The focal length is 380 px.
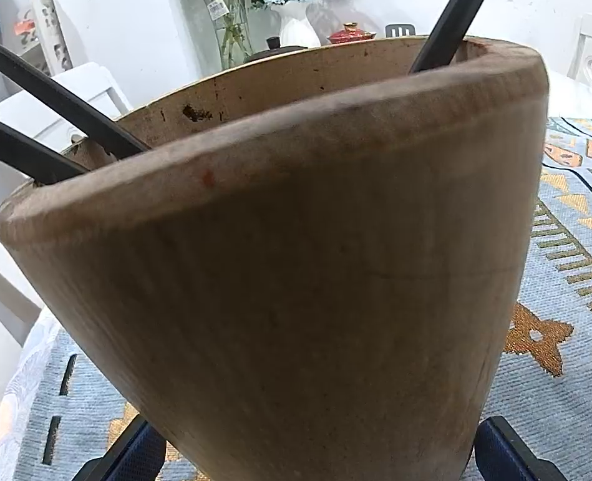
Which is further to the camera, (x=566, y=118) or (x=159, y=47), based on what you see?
(x=159, y=47)

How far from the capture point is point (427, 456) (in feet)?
0.210

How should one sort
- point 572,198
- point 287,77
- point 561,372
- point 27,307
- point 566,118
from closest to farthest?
point 287,77 < point 561,372 < point 572,198 < point 27,307 < point 566,118

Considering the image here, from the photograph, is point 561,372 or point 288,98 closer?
point 288,98

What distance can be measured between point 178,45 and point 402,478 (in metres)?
0.809

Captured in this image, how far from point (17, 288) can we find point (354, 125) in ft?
1.105

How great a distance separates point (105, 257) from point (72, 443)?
157 millimetres

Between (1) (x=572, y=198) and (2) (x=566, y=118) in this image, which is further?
(2) (x=566, y=118)

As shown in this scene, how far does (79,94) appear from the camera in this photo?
492 millimetres

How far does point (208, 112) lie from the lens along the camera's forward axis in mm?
98

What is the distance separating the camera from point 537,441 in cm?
10.6

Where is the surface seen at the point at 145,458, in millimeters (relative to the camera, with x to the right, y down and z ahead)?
(-42, 57, 86)

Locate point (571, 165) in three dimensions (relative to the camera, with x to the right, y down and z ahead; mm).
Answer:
(252, -83, 289)

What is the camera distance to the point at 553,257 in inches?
7.21

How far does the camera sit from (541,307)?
0.156 metres

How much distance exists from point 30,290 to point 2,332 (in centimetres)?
4.8

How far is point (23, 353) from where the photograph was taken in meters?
0.202

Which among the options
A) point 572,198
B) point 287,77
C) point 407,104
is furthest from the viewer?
point 572,198

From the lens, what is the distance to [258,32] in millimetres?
784

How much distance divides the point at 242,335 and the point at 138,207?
0.017 meters

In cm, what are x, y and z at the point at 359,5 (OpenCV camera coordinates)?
(13.9, -57.6, 79.8)

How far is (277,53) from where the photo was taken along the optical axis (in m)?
0.421

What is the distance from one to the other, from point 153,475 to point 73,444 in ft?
0.261
